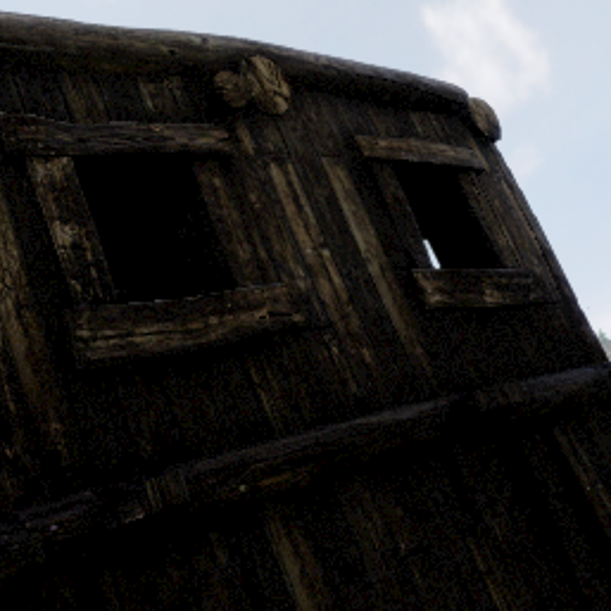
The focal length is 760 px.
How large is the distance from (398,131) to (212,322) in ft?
8.83

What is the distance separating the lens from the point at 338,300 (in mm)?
4760

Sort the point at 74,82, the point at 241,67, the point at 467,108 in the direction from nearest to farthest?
the point at 74,82, the point at 241,67, the point at 467,108

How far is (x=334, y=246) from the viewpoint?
499 centimetres

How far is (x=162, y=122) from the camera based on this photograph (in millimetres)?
4788

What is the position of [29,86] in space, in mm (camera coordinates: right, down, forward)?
(-1492, -1194, 4433)

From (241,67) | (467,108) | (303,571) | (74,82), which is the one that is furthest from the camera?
(467,108)

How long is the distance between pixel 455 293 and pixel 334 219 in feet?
3.25

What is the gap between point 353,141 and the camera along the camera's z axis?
5.50m

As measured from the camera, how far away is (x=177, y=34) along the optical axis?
5.15m

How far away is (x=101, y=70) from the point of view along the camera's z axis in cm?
474

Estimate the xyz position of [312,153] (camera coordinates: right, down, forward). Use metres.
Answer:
(0.07, -1.04, 5.32)

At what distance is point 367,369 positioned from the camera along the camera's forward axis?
15.1ft

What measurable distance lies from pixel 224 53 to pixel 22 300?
94.2 inches

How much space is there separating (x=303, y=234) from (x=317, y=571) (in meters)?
2.14

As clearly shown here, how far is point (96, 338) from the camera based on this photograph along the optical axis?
3.73 m

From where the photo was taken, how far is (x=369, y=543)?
3925 millimetres

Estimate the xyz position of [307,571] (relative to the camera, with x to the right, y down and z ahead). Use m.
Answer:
(0.02, 1.30, 3.67)

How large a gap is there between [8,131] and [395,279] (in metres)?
2.46

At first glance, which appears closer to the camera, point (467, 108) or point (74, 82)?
point (74, 82)

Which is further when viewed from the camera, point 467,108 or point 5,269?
point 467,108

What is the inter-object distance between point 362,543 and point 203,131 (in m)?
2.62
